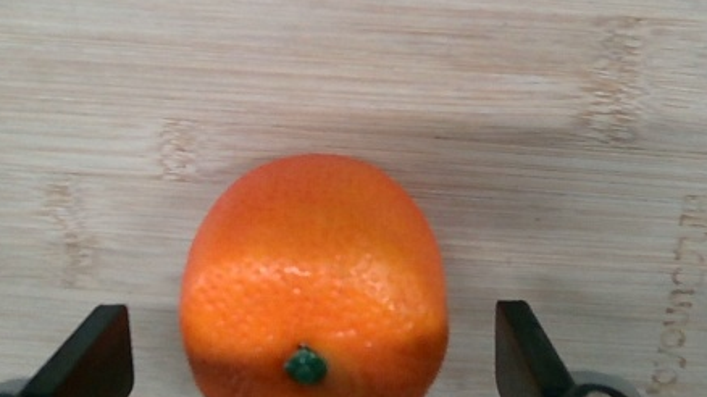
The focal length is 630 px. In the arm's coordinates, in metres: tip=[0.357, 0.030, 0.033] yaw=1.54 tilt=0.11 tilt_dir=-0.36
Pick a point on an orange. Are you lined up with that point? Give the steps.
Orange: pixel (315, 304)
Going straight down, the gripper lands at: (315, 343)
Gap right in the image ~ 0.003 m
Gap up in the image ~ 0.027 m
Image right, in the arm's axes = (cos(yaw), sin(yaw)) = (cos(1.54), sin(1.54)) = (0.031, 1.000)
Image up, in the arm's axes = (-sin(yaw), cos(yaw)) = (-1.000, 0.031)
Move = gap right * image right + gap up * image up = 0.003 * (0.031, 1.000) + 0.027 * (-1.000, 0.031) = (-0.027, 0.004) m
New position = tip + move = (0.357, 0.030) + (-0.027, 0.004) = (0.330, 0.034) m
Distance to move = sqrt((-0.027)**2 + 0.004**2) = 0.027 m
Lined up (within 0.02 m)? 0.027 >= 0.02, so no
